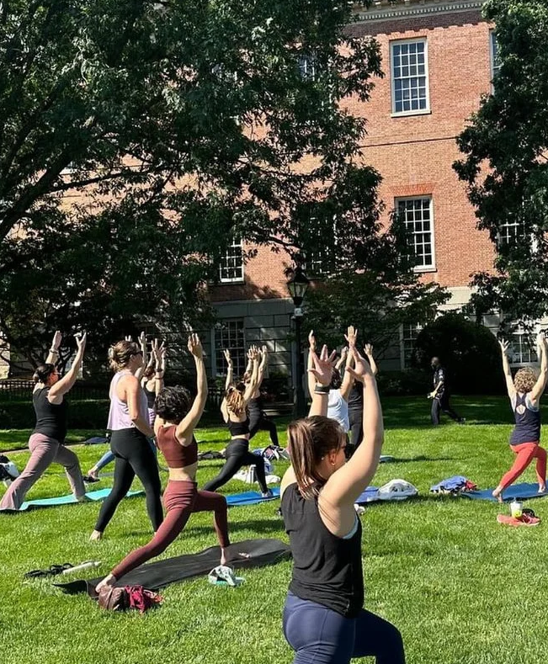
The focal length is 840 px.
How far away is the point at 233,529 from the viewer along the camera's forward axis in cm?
982

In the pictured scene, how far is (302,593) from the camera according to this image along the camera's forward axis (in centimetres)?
373

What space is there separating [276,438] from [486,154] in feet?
53.1

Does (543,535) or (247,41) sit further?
(247,41)

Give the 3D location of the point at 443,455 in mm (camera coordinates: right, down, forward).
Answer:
(3226, 2359, 15765)

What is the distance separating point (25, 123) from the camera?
24379mm

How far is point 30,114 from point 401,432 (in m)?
13.9

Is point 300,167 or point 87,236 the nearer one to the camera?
point 87,236

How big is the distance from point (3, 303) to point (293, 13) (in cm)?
1356

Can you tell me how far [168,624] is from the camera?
21.0ft

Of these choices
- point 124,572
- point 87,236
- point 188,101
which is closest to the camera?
point 124,572

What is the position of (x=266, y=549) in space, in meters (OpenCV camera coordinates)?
(-0.07, 2.20, 8.38)

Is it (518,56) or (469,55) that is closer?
(518,56)

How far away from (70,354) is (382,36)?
18672 millimetres

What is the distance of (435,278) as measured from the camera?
113 ft

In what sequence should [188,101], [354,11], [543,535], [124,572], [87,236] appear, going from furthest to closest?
[354,11], [87,236], [188,101], [543,535], [124,572]

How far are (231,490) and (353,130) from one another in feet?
51.4

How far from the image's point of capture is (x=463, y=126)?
33970 mm

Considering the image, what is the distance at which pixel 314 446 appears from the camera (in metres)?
3.75

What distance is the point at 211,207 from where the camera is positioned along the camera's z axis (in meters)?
21.9

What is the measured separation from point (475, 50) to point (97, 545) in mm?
30948

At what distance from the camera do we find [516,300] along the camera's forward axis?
85.0ft

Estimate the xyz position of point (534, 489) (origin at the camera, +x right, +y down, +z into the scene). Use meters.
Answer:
(3.78, 2.29, 11.93)
